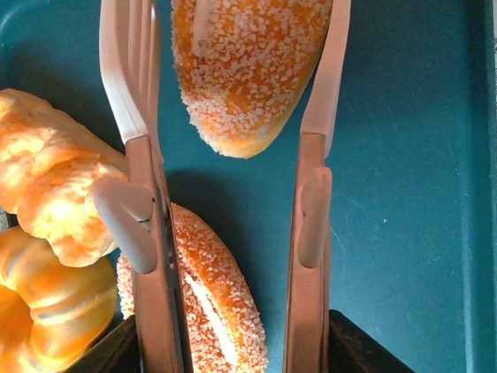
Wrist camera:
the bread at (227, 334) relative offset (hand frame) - 0.2 centimetres to the left, 4.3 centimetres down, 3.9 centimetres forward
